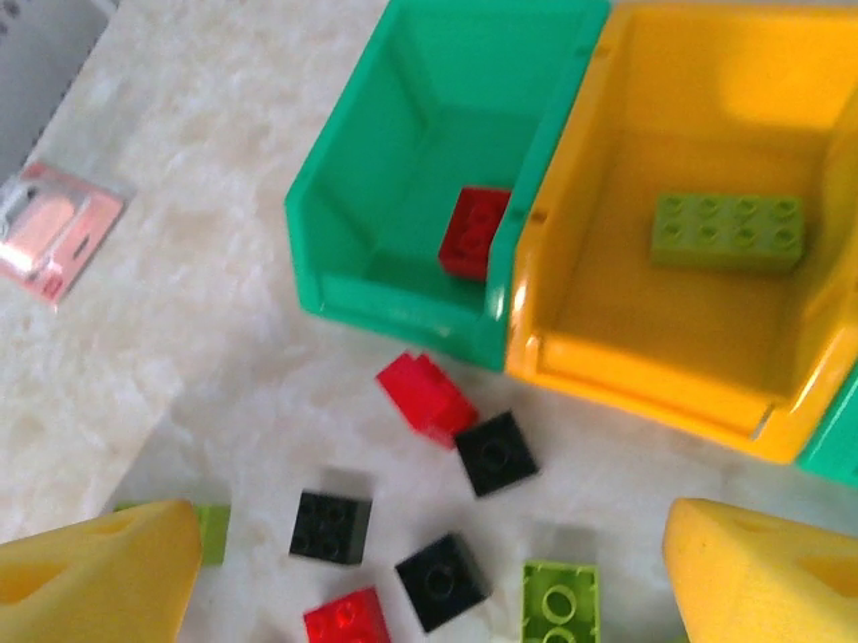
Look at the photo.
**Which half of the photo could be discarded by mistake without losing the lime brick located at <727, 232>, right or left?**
Left

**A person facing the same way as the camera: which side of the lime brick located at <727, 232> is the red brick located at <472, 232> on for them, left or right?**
Left

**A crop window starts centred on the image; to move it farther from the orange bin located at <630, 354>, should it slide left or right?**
Left

